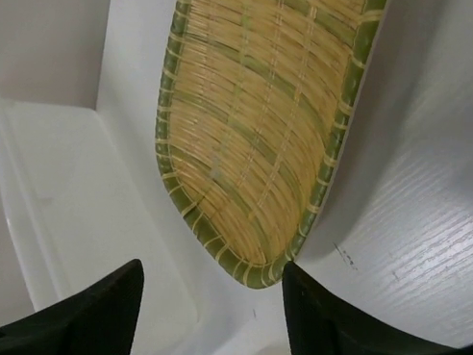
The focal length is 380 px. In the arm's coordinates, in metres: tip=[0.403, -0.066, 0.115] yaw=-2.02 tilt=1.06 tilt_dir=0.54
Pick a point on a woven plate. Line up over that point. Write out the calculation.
Woven plate: at (263, 68)
Spot straight below the gripper: (369, 219)
Gap right in the image ≈ -0.076 m
Gap up in the image ≈ 0.074 m
Image right, in the arm's axes = (cos(yaw), sin(yaw)) = (cos(-2.02), sin(-2.02)) = (-0.434, -0.901)
Image up, in the arm's axes = (-sin(yaw), cos(yaw)) = (0.901, -0.434)
Move = gap right × image right + gap up × image up = -0.076 × (-0.434, -0.901) + 0.074 × (0.901, -0.434) = (0.100, 0.036) m
New position = tip + move = (0.403, -0.066) + (0.100, 0.036) = (0.503, -0.030) m
Length of the move = √(0.100² + 0.036²) = 0.106 m
Lined up to begin with (within 0.02 m)? 0.106 ≥ 0.02, so no
